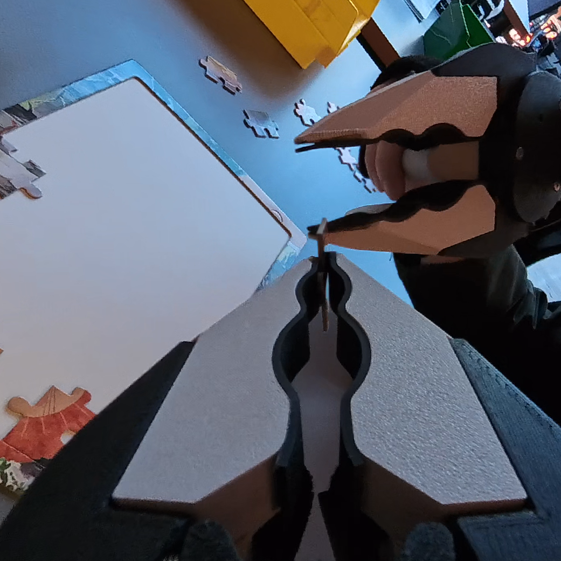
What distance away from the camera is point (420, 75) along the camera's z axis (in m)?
0.172

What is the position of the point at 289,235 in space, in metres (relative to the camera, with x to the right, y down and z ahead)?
(0.014, -0.042, 0.426)

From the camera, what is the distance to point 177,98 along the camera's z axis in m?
0.411

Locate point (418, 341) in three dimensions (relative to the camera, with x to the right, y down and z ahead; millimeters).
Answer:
(31, 14, 92)

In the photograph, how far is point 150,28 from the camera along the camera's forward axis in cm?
42.7

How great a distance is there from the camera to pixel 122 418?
3.19 inches

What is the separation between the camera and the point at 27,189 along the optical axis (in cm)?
28.9

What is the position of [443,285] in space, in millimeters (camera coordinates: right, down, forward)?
(165, 5, 413)

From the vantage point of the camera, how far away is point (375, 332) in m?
0.096

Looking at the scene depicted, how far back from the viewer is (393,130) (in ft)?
0.545

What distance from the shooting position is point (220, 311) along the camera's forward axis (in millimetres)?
337

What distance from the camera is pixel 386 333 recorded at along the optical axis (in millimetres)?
95
